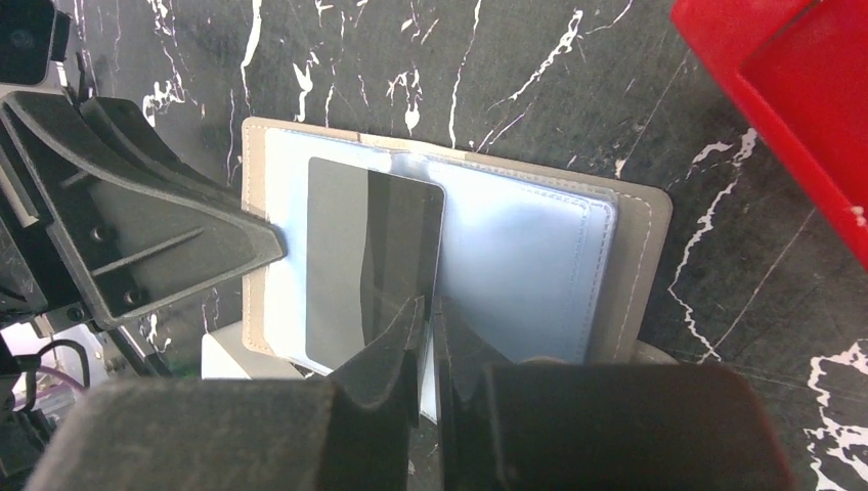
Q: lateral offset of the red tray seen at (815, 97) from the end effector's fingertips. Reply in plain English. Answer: Something like 6.0 cm to the right.
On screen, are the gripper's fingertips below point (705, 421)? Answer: No.
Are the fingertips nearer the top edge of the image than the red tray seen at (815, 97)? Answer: No.
